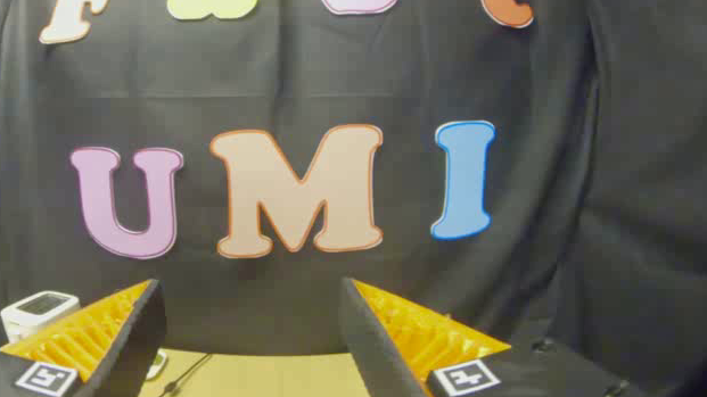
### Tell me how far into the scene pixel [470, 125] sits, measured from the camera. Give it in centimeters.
around 83.3cm

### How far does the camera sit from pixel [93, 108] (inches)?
around 26.1in

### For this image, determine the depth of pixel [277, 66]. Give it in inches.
around 28.9in

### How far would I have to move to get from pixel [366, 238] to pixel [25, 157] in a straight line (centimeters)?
around 86.4cm

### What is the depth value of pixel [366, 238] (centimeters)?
around 82.8cm

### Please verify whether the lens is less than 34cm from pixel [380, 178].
no

